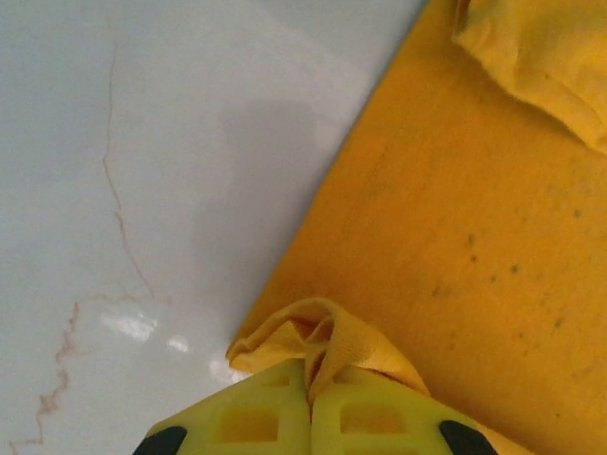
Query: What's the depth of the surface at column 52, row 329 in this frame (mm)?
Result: The distance from the camera to the surface at column 52, row 329 comes out to 137 mm.
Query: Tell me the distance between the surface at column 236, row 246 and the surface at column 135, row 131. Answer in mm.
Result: The surface at column 236, row 246 and the surface at column 135, row 131 are 47 mm apart.
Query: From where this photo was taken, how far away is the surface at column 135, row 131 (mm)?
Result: The picture puts the surface at column 135, row 131 at a depth of 125 mm.
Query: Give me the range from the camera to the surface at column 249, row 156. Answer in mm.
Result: The camera sees the surface at column 249, row 156 at a depth of 129 mm.
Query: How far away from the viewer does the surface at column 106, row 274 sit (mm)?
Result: Looking through the camera, the surface at column 106, row 274 is about 134 mm away.
